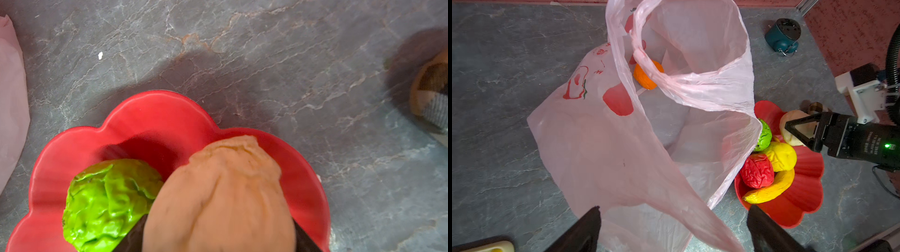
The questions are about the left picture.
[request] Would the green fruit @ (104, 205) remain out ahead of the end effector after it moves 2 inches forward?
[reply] no
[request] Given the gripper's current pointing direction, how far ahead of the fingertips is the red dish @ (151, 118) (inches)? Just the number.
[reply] 2.6
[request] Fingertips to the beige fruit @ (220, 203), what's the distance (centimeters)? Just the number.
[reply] 3.0
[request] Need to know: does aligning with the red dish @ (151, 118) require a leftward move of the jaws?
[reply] yes
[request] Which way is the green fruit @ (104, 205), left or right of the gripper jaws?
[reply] left
